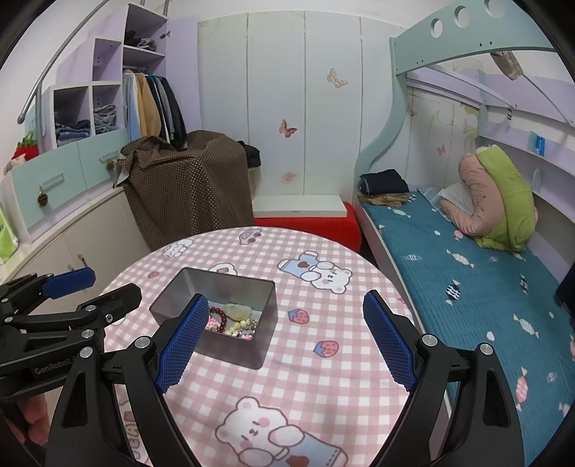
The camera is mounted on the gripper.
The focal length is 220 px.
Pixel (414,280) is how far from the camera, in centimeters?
Depth: 74.7cm.
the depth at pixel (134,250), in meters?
Estimated at 0.975m.
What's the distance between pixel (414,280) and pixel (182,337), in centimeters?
Around 87.2cm, point to point.
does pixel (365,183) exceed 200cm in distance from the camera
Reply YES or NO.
NO
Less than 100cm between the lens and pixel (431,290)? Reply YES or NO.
YES
